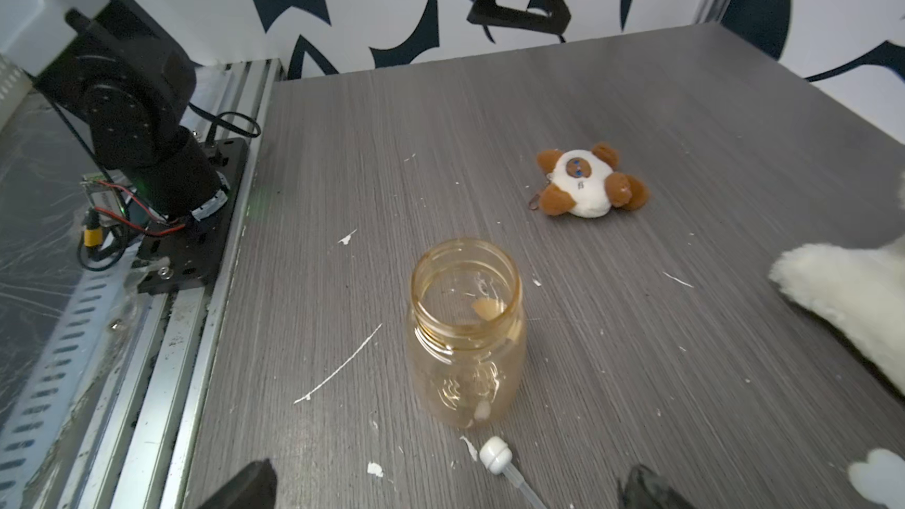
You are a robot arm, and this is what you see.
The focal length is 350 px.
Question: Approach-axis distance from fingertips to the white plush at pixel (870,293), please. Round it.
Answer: around 13 cm

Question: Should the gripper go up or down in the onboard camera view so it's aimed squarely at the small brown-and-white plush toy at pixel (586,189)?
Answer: up

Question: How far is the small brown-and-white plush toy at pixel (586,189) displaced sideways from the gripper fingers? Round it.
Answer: right: 11 cm

